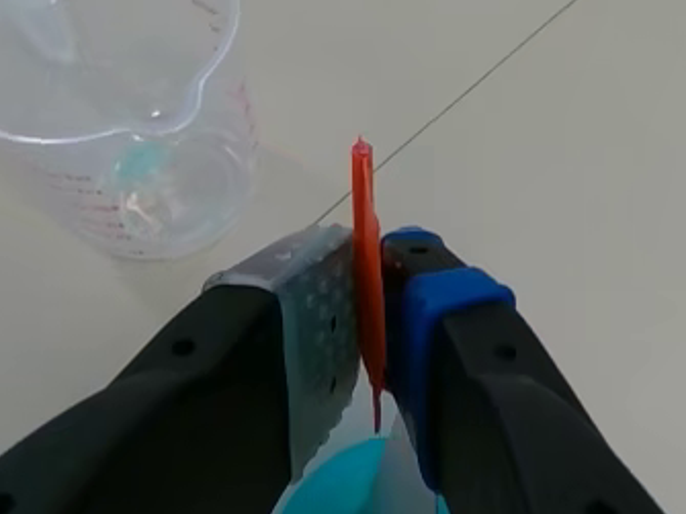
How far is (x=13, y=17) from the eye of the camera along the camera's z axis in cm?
29.0

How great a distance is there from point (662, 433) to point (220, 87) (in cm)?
18.7

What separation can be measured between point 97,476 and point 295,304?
0.041 metres

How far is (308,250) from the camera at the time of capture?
0.117 metres

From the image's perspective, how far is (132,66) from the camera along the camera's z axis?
329 millimetres

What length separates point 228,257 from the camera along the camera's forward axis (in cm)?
32.2

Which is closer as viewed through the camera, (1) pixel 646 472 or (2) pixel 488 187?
(1) pixel 646 472

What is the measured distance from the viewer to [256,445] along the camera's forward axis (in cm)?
9.9

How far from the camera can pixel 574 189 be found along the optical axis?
31.9 cm

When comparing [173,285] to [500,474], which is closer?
[500,474]

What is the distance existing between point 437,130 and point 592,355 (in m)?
0.118

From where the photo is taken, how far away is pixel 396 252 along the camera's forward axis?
0.119 meters

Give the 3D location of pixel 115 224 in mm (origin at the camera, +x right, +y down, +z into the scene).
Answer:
(-78, -12, 291)

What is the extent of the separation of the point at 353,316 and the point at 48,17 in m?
0.227

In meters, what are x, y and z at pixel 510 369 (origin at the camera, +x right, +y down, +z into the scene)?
(0.018, 0.012, 0.087)

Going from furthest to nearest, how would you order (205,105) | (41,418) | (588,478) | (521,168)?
(521,168), (41,418), (205,105), (588,478)

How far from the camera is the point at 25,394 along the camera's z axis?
0.995ft

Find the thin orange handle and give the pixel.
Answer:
(363,224)
